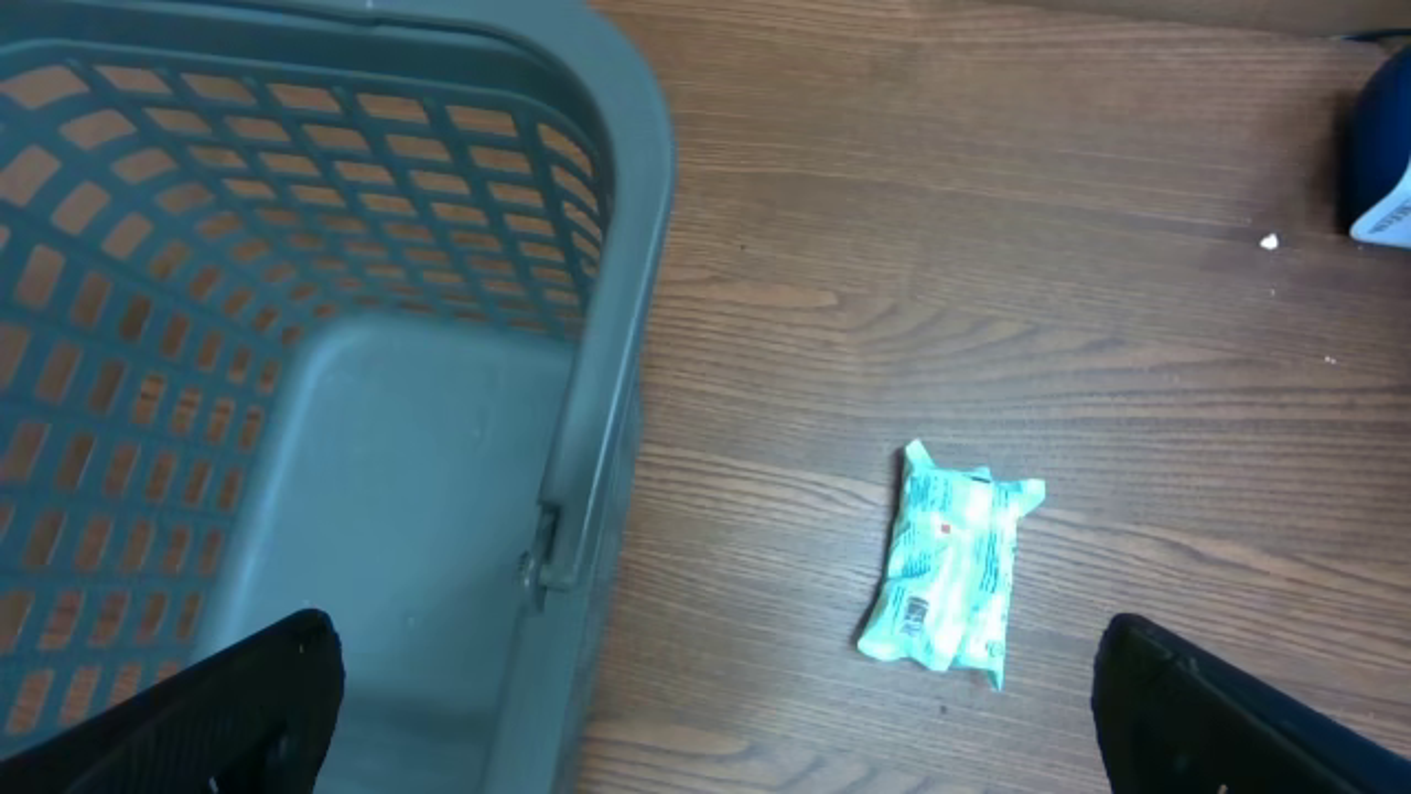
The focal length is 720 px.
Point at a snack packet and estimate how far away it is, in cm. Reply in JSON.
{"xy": [938, 620], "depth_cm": 40.1}
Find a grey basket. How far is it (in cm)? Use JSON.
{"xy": [336, 190], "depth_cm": 31.6}
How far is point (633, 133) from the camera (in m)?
0.201
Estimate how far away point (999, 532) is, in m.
0.421
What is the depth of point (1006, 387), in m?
0.459
